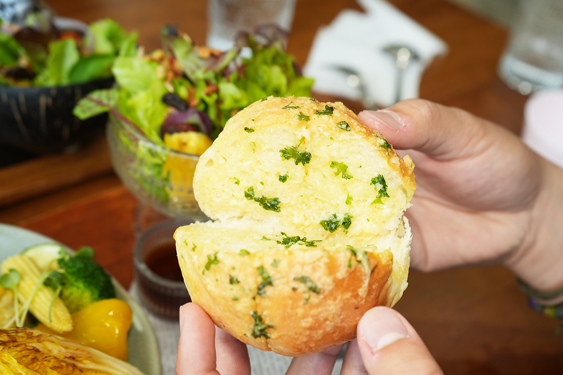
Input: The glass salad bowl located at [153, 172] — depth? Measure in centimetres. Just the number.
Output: 33
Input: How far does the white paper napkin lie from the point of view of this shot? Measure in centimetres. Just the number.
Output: 54
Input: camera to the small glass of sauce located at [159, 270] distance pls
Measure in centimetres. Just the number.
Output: 34
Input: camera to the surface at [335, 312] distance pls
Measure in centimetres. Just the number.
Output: 23
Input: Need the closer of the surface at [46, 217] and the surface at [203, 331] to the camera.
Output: surface at [203, 331]
